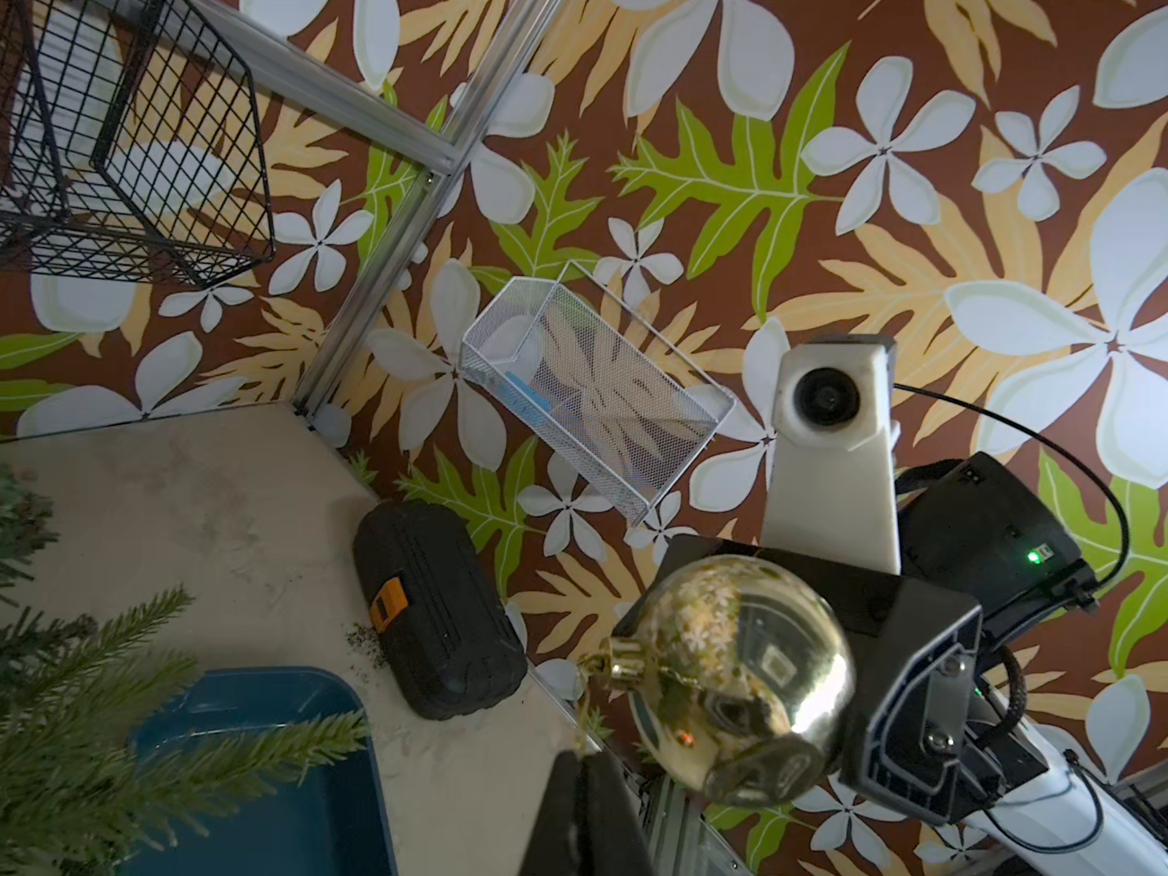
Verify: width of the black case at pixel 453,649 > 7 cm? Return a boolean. True
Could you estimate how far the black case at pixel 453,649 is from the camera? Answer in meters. Seen from the camera, the black case at pixel 453,649 lies at a depth of 0.583 m.
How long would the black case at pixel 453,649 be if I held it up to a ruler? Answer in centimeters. The span of the black case at pixel 453,649 along its longest direction is 25.2 cm.
